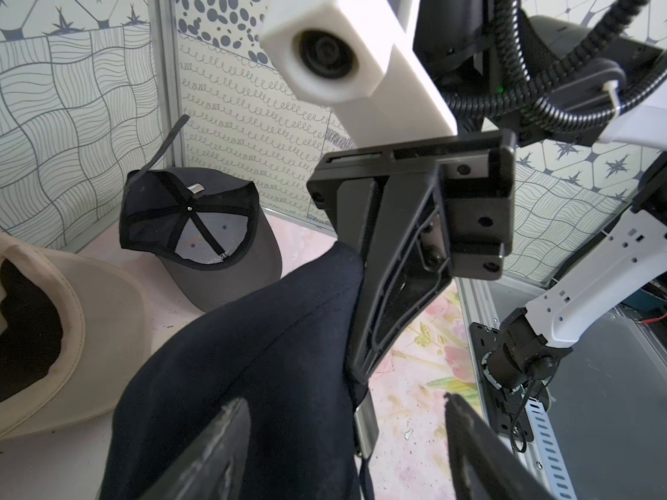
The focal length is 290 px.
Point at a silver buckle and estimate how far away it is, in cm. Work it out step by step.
Location: (367, 431)
Edges: (363, 399), (370, 456)
Apparent size = √((370 − 363)² + (456 − 399)²) = 57 px
True size ≈ 2.2 cm
Distance = focal length × true size ÷ apparent size = 290 × 2.2 ÷ 57 = 11.2 cm
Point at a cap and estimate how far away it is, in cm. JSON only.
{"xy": [45, 340], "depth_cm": 33.8}
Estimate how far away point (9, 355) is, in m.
0.332
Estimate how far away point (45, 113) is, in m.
0.392
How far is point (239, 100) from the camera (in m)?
0.614
